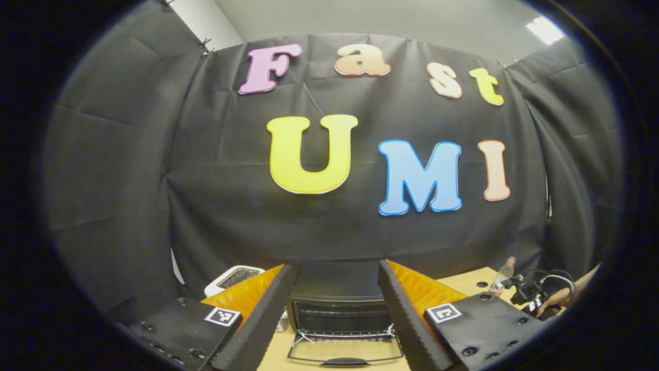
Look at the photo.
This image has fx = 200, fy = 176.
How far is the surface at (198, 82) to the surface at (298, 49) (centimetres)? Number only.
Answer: 55.4
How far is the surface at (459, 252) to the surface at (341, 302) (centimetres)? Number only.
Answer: 62.3
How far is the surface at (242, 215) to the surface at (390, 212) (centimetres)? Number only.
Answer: 56.4
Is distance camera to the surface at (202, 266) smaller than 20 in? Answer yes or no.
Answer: No
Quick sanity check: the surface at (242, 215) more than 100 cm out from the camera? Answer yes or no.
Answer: No
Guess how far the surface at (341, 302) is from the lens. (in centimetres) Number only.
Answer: 36.3
